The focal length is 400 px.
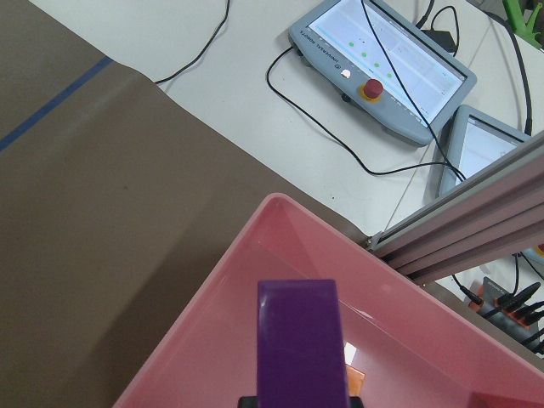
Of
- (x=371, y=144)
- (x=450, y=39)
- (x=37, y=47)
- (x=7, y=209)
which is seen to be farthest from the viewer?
(x=450, y=39)

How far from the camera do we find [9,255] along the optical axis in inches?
13.81

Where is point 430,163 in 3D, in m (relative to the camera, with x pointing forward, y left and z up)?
(0.621, -0.248, 0.067)

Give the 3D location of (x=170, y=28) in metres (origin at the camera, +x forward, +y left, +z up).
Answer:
(0.639, 0.165, 0.288)

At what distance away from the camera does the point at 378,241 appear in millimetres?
418

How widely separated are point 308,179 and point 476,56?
492mm

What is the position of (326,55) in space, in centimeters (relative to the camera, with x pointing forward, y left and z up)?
(65.2, -9.0, 24.9)

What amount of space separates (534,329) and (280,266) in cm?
40.0

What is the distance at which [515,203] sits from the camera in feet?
0.866

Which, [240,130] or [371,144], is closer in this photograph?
[240,130]

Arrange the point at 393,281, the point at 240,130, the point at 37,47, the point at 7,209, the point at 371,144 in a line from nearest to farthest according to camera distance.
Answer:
the point at 393,281 < the point at 7,209 < the point at 37,47 < the point at 240,130 < the point at 371,144

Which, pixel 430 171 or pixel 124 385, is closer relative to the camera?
pixel 124 385

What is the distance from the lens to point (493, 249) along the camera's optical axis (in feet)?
1.028

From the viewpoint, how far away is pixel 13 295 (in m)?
0.339

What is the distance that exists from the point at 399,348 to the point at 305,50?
0.474 metres

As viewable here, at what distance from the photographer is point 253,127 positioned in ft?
1.977

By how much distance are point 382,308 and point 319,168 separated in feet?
0.900

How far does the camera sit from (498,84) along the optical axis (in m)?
0.781

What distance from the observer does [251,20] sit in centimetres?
68.8

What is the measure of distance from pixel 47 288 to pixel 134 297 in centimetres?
7.5

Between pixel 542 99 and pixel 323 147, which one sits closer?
pixel 323 147

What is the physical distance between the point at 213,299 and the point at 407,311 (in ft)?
0.588

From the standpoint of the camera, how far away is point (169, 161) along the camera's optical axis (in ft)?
1.404
